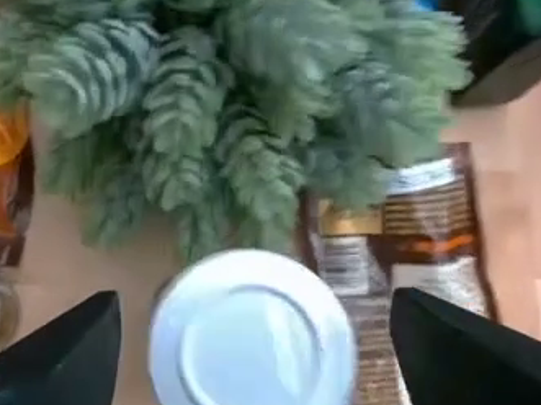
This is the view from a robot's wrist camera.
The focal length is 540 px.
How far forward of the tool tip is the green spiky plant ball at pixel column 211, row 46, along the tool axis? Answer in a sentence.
For the fingertips to be even with the green spiky plant ball at pixel column 211, row 46, the arm must advance 1.4 inches.
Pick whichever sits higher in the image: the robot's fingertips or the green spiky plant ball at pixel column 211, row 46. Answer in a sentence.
The green spiky plant ball at pixel column 211, row 46 is higher in the image.
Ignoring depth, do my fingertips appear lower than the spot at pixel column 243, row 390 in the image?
No.
